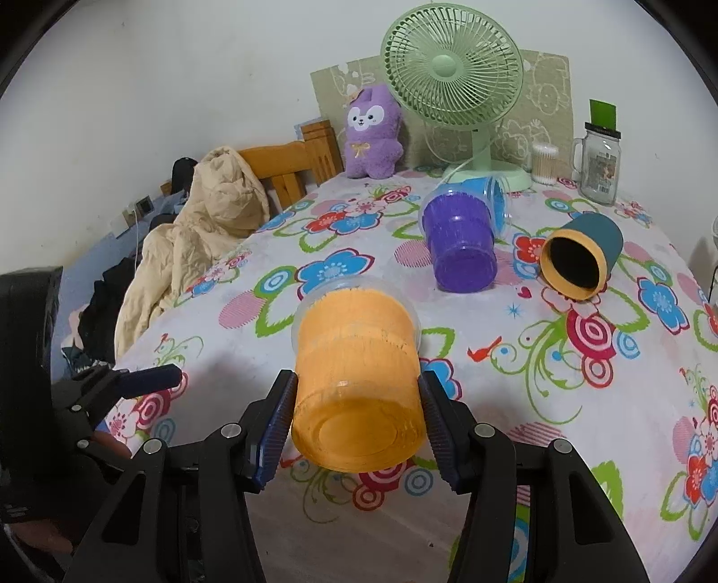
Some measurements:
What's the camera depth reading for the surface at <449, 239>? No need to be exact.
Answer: ~207mm
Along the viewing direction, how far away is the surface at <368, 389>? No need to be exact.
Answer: ~96mm
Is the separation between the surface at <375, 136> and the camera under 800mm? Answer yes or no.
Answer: Yes
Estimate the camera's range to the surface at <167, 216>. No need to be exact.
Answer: ~810mm
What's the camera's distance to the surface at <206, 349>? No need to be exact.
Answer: ~245mm
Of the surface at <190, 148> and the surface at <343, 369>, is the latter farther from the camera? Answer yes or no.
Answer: No
